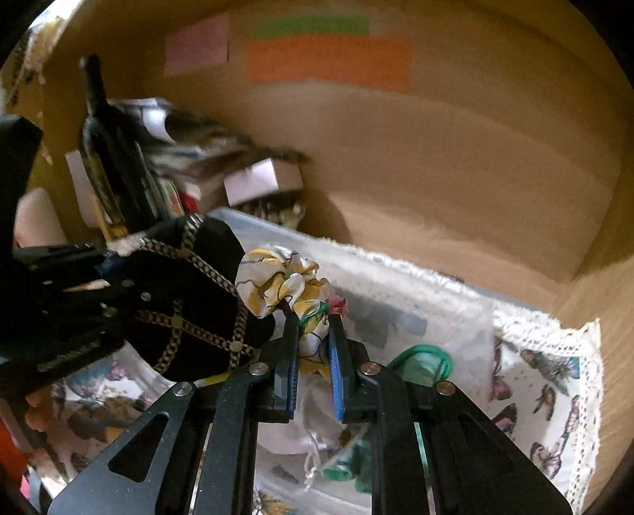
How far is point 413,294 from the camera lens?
0.236 metres

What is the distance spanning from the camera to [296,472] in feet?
0.391

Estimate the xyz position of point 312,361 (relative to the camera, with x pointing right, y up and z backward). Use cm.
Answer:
(0.1, -4.4, -10.4)

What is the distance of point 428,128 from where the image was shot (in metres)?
0.210

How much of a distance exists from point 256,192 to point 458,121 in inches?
9.26

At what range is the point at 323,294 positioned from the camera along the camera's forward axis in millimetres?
126

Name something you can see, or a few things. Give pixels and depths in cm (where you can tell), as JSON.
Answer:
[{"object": "dark bottle", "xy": [107, 151]}, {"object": "yellow-and-white floral scrunchie", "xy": [281, 277], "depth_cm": 12.4}, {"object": "butterfly cloth", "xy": [551, 380]}]

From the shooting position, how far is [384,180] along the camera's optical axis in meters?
0.269

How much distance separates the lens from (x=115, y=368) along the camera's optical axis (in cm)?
15.4

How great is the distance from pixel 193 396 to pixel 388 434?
0.060 m

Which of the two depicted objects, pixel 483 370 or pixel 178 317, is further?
pixel 483 370

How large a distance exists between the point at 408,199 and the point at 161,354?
286 mm

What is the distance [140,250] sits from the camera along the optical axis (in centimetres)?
11.8

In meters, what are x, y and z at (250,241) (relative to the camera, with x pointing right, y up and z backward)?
(-0.058, 0.020, -0.229)

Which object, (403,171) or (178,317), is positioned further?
(403,171)

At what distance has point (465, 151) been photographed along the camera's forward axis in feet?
0.673

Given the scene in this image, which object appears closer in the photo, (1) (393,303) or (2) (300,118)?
(1) (393,303)

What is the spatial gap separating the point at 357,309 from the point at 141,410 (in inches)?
8.51
